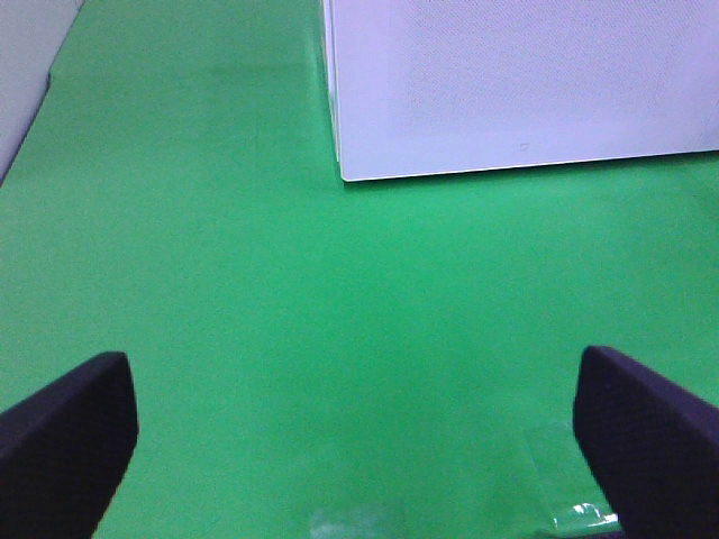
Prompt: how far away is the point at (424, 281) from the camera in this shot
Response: 18.2 inches

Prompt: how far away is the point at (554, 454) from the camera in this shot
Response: 14.4 inches

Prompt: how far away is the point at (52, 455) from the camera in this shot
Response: 3.6 inches

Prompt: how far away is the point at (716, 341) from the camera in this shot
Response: 16.4 inches

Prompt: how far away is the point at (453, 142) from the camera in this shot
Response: 20.2 inches

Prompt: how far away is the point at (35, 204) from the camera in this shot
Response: 21.4 inches

